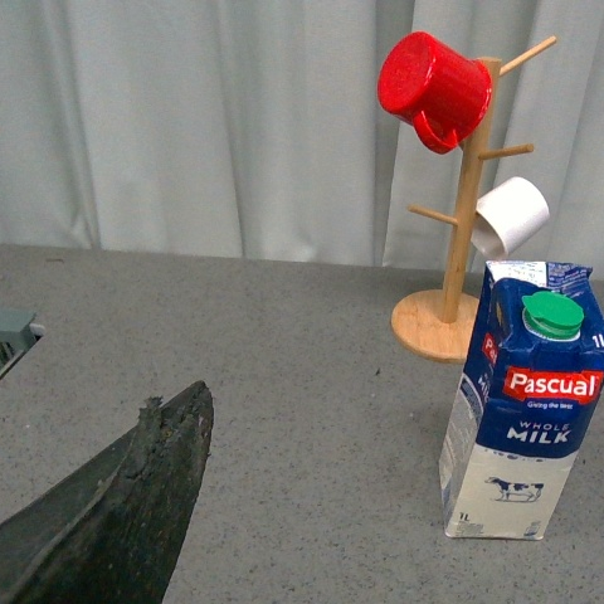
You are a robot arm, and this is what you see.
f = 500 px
Question: Teleop here, how wide is the red mug so I can set the jaws, in cm? Roughly is fine. Use a full sentence.
Answer: The real-world width of the red mug is close to 9 cm.

Question: Looking at this photo, is the milk or the red mug farther from where the picture was taken? Use a full sentence.
Answer: Of the milk and the red mug, the more distant from the viewpoint is the red mug.

